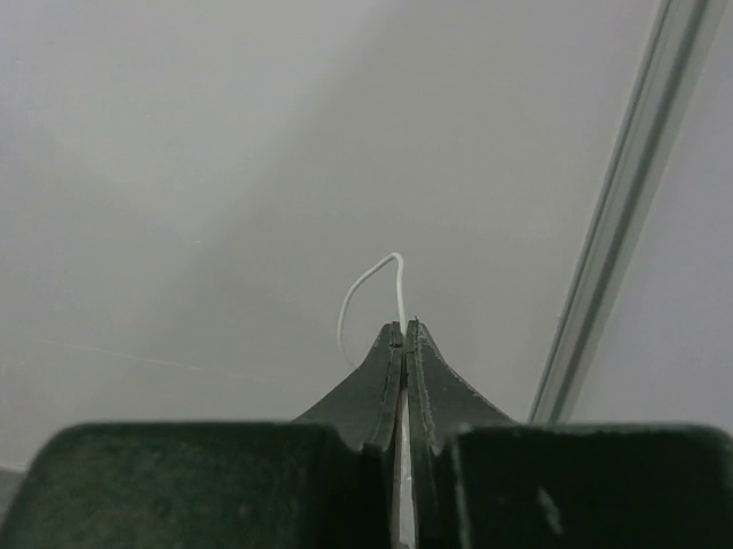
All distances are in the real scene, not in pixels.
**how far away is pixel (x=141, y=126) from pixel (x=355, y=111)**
0.187 m

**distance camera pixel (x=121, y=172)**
0.461 m

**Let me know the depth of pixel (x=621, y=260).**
0.388 m

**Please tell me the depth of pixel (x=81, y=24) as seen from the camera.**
0.405 m

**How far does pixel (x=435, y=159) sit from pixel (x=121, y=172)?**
0.281 m

